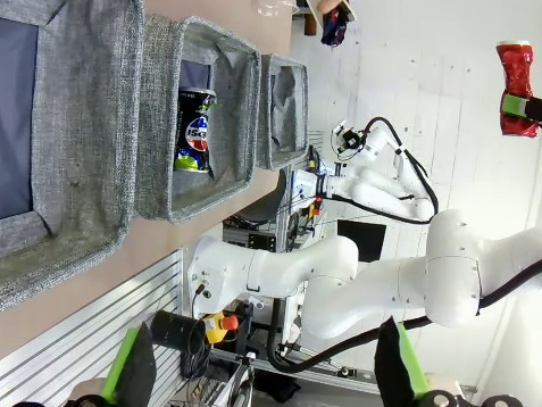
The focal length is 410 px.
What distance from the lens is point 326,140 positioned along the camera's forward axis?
2.671m

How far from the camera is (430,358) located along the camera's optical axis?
369.2 cm

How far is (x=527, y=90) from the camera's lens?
0.439m

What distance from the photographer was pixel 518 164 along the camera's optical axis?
3.134m

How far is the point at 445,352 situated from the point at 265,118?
12.322ft

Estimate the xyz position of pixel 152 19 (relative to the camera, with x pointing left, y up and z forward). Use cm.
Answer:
(11.7, 18.8, 37.8)

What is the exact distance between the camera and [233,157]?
66.7cm

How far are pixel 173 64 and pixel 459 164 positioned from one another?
339.3 cm

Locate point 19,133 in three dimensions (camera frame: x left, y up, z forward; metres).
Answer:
(0.203, 0.060, 0.289)

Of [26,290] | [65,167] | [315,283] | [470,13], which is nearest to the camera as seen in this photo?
[26,290]

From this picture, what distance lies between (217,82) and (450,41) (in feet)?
10.537

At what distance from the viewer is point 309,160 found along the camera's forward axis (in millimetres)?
2384

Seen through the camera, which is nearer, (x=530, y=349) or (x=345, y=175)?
(x=345, y=175)

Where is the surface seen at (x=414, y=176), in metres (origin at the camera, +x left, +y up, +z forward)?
(-0.725, 0.139, 1.999)

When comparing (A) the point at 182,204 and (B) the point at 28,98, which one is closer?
(B) the point at 28,98

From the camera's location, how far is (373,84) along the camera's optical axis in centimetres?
339.0

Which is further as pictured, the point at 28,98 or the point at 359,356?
the point at 359,356

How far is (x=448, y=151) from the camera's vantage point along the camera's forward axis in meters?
3.301

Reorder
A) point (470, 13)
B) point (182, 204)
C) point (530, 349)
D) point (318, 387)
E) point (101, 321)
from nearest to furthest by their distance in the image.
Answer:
point (182, 204) → point (101, 321) → point (530, 349) → point (470, 13) → point (318, 387)

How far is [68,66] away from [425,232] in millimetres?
3454

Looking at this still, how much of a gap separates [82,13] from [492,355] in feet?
13.986

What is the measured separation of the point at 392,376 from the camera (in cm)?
11.7

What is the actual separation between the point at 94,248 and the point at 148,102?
0.159 m
